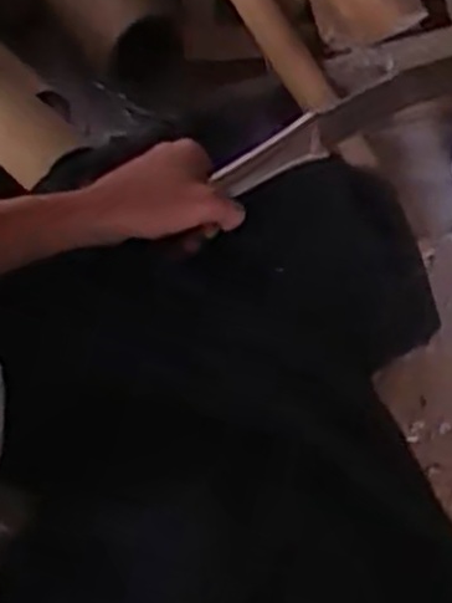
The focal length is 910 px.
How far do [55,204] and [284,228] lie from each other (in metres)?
0.191

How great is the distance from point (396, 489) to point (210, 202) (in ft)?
0.842

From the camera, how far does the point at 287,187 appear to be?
0.748 m

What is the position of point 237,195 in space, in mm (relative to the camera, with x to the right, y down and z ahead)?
(10, -86, 738)

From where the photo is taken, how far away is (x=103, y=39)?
98.1cm

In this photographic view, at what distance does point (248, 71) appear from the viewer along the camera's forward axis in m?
0.939

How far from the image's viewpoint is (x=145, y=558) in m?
0.553

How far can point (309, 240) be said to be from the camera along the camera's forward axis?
0.748 meters

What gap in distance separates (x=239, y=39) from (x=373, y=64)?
0.146 meters

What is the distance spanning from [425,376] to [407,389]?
0.022m

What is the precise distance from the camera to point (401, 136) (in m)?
0.939

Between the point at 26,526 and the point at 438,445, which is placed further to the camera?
the point at 438,445

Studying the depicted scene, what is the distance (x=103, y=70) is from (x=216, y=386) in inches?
18.90

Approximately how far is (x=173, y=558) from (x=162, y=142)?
13.06 inches

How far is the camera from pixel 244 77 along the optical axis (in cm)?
93.1

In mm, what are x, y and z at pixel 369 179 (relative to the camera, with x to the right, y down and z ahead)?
(134, -114, 841)

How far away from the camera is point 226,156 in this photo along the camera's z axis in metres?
0.737

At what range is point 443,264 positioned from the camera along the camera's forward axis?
88.0 cm

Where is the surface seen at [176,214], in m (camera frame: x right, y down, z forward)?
(-0.036, -0.065, 0.683)
